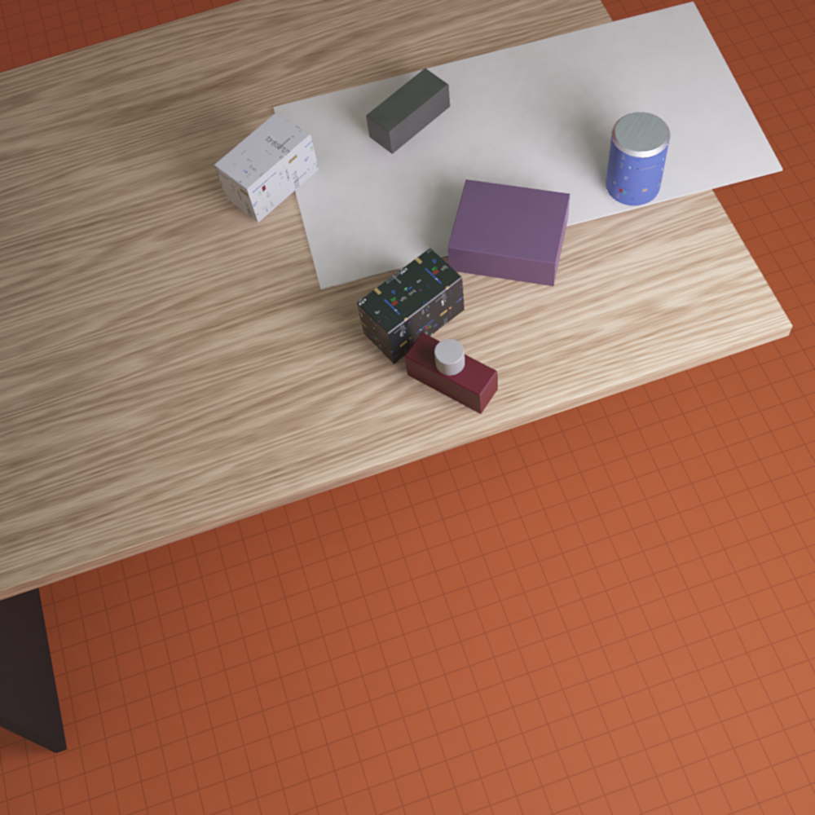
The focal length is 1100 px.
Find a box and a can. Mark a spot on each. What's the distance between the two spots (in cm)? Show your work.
Box: pixel (411, 305), depth ≈ 136.1 cm
Can: pixel (636, 158), depth ≈ 140.2 cm
Gap across the image ≈ 34.4 cm
Depth gap = 140.2 - 136.1 = 4.1 cm
Distance = √(gap across the image² + depth gap²) = √(34.4² + 4.1²) = 34.6 cm
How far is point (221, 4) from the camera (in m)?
2.705
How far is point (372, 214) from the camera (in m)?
1.522
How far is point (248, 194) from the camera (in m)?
1.478
